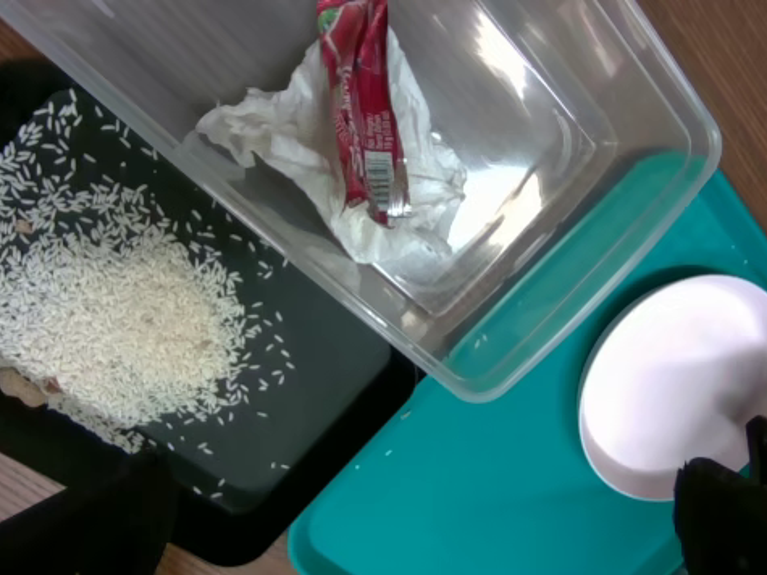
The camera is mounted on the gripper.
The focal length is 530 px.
| left or right from the jaws to the teal tray at (467, 499) | right |
| sideways offset of the black tray at (230, 530) from fingertips (m; use signs: + is right) | -0.136 |
| gripper-frame up/down to the black tray at (230, 530) (m; count down as positive) | 0.232 |
| depth of the black tray at (230, 530) (m) | 0.358 |
| remaining stroke from the jaw tips to the teal tray at (467, 499) (m) | 0.223 |
| hand-cam up/down offset from the gripper's centerline to the teal tray at (467, 499) (m; use signs: + is down) | 0.250 |
